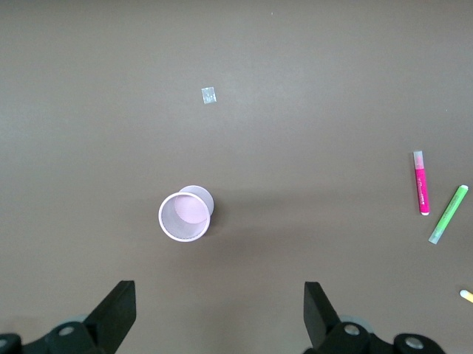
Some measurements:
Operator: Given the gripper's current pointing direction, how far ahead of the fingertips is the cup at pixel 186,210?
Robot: Approximately 42.7cm
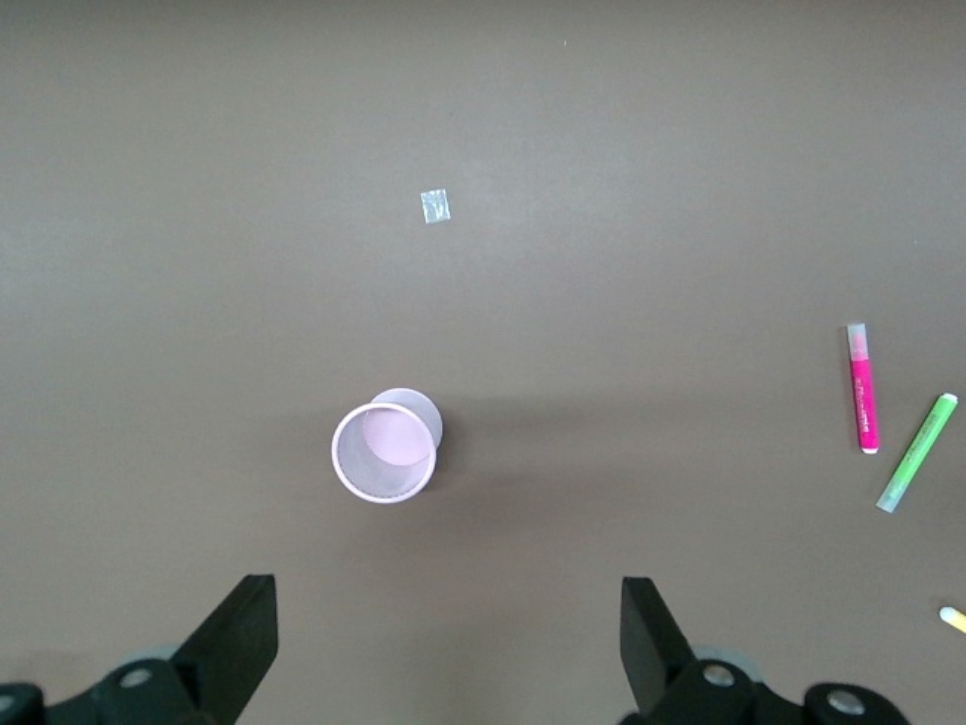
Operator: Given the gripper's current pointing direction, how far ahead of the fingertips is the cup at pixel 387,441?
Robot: Approximately 43.1cm
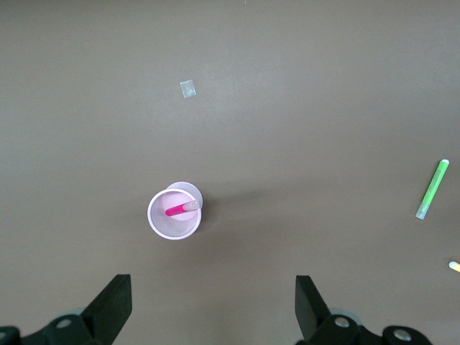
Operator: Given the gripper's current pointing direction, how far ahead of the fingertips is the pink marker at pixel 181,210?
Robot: Approximately 39.3cm
